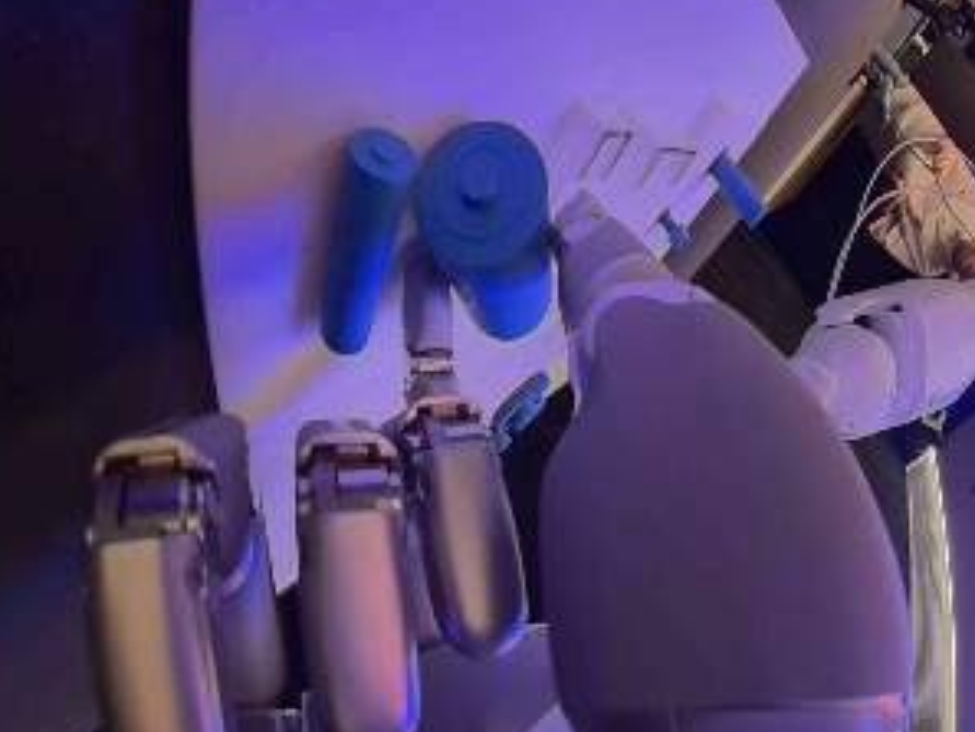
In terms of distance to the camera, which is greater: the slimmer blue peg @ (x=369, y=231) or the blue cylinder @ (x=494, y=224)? That's the blue cylinder.
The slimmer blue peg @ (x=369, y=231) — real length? Best guess, 0.049 m.
